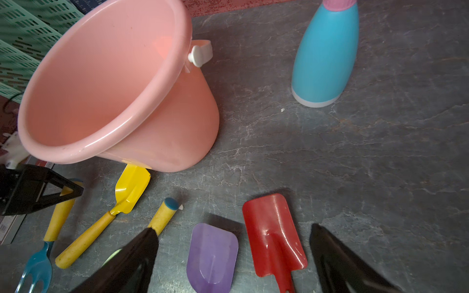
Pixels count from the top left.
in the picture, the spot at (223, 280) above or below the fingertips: Below
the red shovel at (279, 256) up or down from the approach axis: Down
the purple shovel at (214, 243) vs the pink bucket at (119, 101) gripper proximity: The purple shovel
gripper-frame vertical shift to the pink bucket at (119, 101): Up 2.3 centimeters
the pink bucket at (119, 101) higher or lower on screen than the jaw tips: Higher
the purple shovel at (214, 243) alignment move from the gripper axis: Left 2.7 centimeters, down 14.2 centimeters
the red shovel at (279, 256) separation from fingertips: 16.7 centimeters
